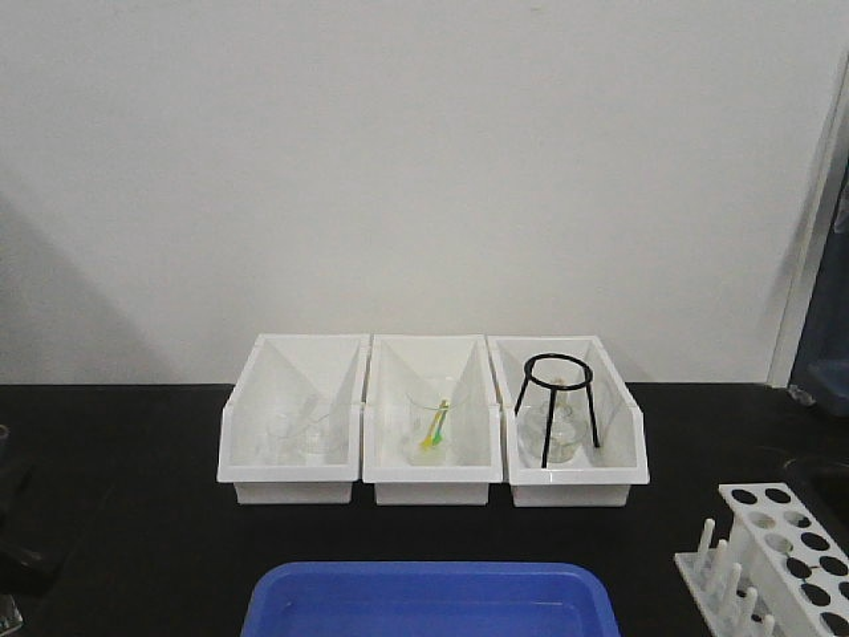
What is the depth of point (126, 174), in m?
0.875
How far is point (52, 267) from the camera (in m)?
0.922
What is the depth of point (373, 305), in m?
0.952
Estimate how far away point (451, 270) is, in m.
0.930
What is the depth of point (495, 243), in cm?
91.4
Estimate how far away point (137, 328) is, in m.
0.969
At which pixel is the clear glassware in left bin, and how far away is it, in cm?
(292, 435), 85.8 cm
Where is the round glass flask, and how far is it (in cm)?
(564, 445), 83.9 cm
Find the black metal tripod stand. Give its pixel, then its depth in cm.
(528, 369), 90.0 cm
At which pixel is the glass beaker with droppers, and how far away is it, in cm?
(431, 406), 92.1 cm
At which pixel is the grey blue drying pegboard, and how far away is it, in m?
(820, 372), 0.941 m
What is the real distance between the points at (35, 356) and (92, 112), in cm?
38.3
